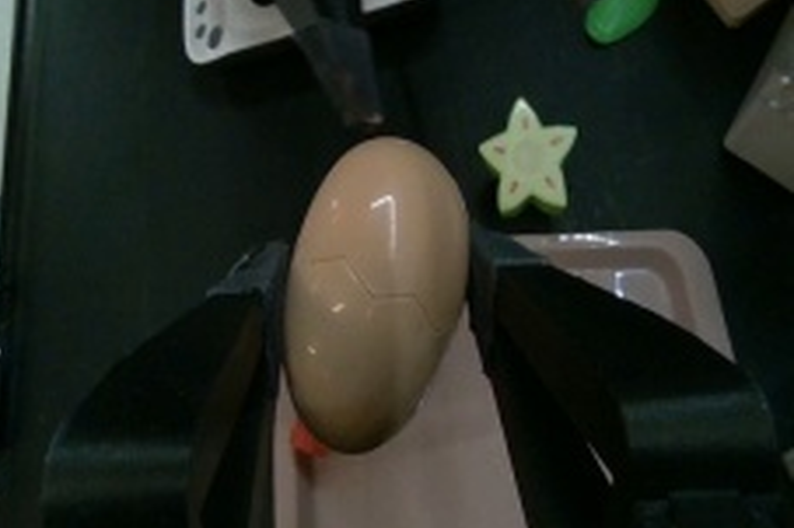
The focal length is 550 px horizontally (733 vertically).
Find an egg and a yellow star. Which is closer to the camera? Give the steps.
Egg: at (386, 284), depth ≈ 11.3 cm
Yellow star: at (529, 155), depth ≈ 27.9 cm
Compare the depths: 11.3 < 27.9
Closer to the camera: egg
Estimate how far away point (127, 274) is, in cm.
35.8
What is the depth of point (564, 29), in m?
0.327
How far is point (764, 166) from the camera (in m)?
0.266
